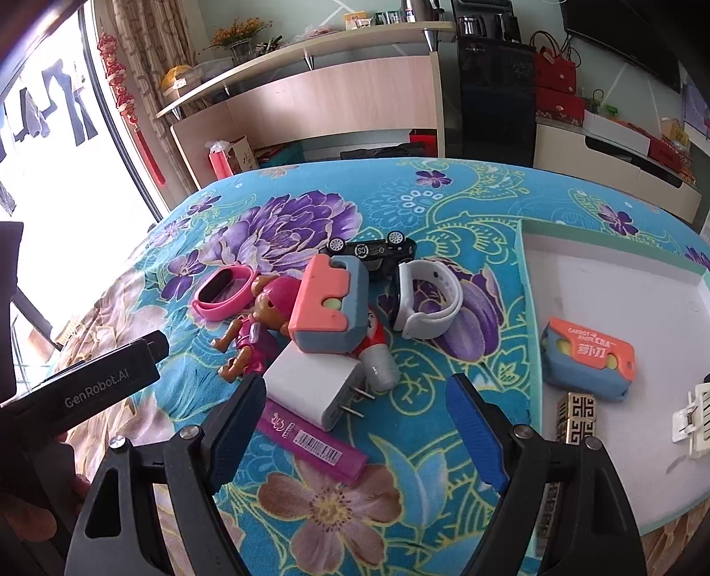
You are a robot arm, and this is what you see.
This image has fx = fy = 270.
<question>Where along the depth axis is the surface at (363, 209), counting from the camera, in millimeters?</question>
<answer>274 mm from the camera.</answer>
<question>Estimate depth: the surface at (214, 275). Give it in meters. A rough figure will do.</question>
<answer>0.22 m, roughly.</answer>
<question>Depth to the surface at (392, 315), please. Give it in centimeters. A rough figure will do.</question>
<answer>Approximately 17 cm.</answer>
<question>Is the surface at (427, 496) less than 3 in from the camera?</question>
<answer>no</answer>
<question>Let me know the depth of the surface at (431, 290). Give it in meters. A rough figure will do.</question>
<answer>Around 0.20 m.</answer>
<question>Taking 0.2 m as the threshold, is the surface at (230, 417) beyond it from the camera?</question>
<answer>no</answer>
